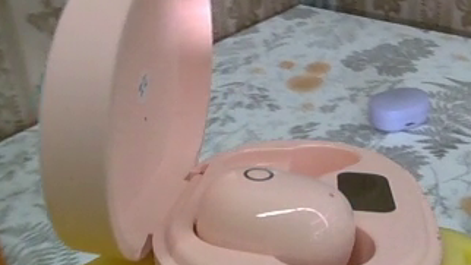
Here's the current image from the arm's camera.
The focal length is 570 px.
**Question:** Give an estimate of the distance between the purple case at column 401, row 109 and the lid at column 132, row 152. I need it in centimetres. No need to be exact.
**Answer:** About 46 cm, straight-line.

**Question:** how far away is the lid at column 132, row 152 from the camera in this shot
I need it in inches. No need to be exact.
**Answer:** Its depth is about 3 in.

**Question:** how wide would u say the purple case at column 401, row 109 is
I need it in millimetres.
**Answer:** Approximately 56 mm.

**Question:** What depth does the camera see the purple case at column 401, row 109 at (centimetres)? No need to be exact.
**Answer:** I'd say 52 cm.

